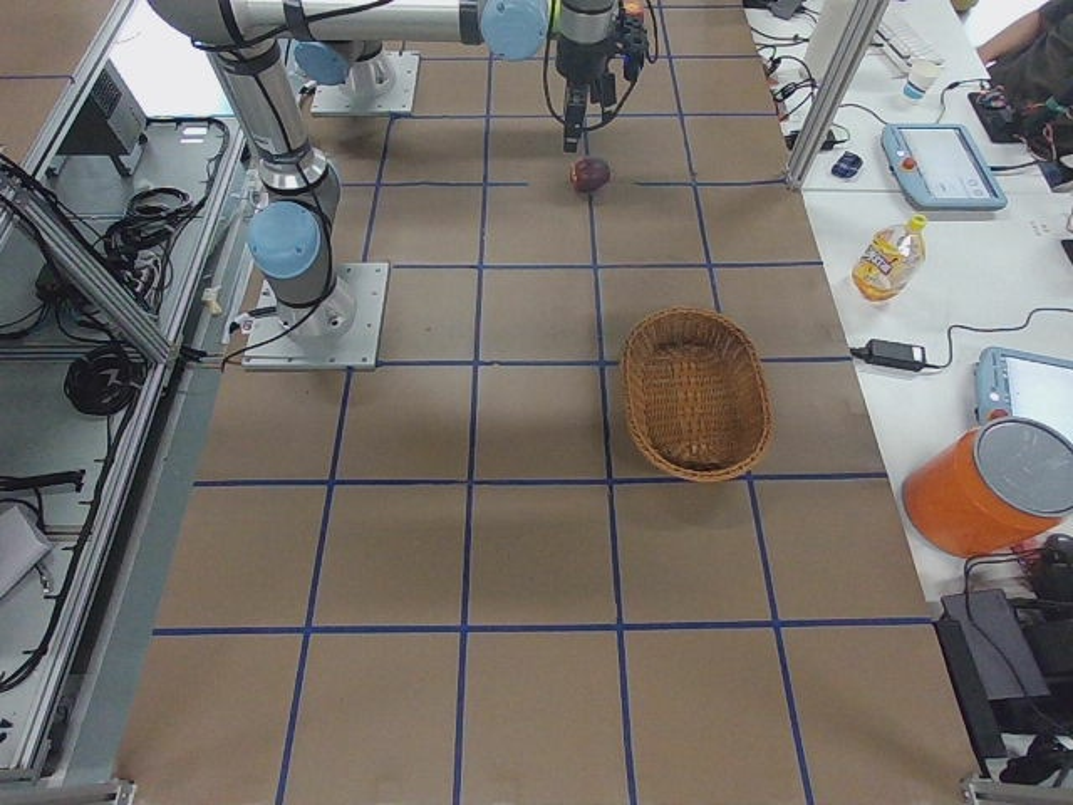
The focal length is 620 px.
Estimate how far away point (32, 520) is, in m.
1.674
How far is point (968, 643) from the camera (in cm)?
92.6
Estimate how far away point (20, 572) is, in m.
1.580
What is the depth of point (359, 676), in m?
0.916
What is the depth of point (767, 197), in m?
1.398
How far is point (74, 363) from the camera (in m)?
1.944
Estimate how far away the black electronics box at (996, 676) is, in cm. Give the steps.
Real span ≈ 13.5 cm
Endpoints: (950, 688), (1042, 663)
Span in the image = sqrt((1042 - 950)^2 + (688 - 663)^2) = 95 px
Depth = focal length * real span / span in the image = 620 * 13.5 / 95 = 88.1 cm
